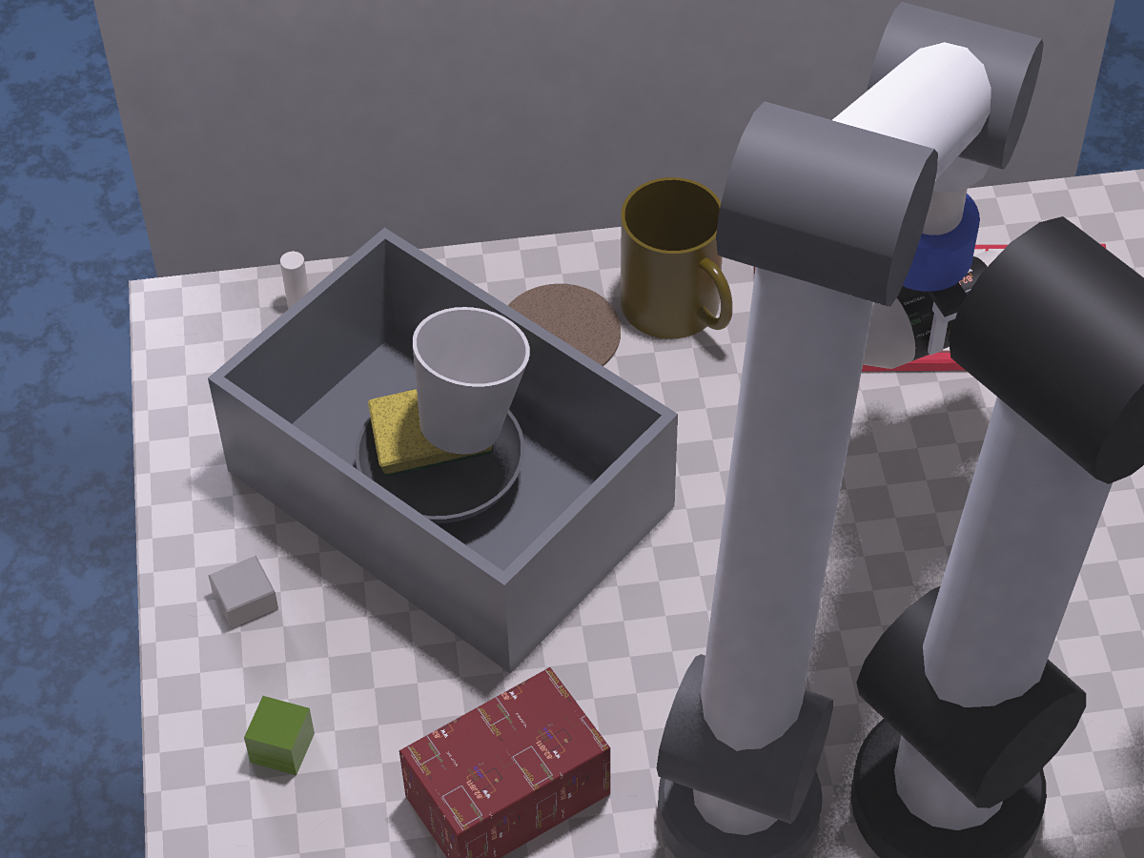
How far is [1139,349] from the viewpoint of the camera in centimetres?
126.4

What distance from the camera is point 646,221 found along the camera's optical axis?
1972mm

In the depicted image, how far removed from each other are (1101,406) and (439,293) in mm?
736

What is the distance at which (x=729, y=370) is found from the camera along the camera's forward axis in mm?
1954

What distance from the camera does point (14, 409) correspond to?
10.126 feet

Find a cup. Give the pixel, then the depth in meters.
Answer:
(466, 358), 1.821 meters

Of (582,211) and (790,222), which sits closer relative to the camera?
(790,222)

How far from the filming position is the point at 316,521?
1.843 metres

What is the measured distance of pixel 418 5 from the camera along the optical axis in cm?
215.3

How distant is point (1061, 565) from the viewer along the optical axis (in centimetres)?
142.0

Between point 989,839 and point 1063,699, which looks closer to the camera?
point 1063,699

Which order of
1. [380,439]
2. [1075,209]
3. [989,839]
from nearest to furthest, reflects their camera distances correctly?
[989,839] → [380,439] → [1075,209]

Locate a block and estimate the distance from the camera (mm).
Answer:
(279, 735), 1707 mm

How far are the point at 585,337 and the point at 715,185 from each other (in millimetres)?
479

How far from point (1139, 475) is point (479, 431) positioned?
1.755 feet

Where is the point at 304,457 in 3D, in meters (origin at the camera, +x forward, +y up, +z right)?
(1.776, -0.021, -0.201)

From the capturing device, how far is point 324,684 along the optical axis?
69.88 inches

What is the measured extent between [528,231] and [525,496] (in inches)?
23.53

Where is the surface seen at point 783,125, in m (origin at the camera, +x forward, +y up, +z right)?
(1.258, 0.162, 0.113)
